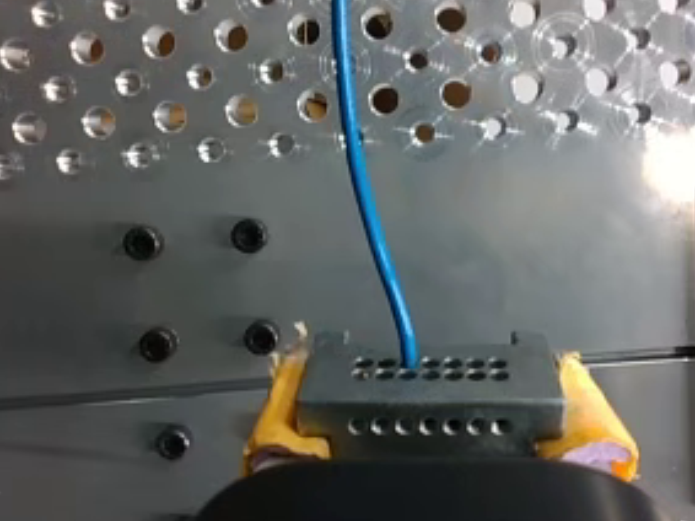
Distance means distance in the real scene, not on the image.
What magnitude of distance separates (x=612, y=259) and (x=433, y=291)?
0.05m

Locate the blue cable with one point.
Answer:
[362, 175]

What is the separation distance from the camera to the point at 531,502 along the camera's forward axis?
76mm

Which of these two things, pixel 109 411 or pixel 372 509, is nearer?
pixel 372 509

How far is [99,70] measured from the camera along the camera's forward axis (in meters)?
0.21

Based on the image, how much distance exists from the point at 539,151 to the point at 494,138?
0.042 feet

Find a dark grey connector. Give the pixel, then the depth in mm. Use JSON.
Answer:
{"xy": [430, 379], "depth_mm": 115}

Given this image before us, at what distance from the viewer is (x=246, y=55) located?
8.23 inches

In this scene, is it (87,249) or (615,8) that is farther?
(87,249)

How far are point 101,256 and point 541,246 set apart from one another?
5.00 inches

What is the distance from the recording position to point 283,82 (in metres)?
0.21

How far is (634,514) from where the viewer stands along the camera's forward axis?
77 millimetres

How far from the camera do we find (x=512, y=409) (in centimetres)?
10.7

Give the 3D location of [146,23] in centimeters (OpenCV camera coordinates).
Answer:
(-5.4, -6.4, 21.0)

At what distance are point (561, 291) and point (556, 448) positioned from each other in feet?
0.36

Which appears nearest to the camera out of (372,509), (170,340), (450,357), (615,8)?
(372,509)

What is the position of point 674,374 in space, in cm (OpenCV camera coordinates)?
(9.7, 3.4, 21.1)

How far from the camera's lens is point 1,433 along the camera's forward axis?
0.23m

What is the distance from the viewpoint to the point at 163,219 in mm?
219
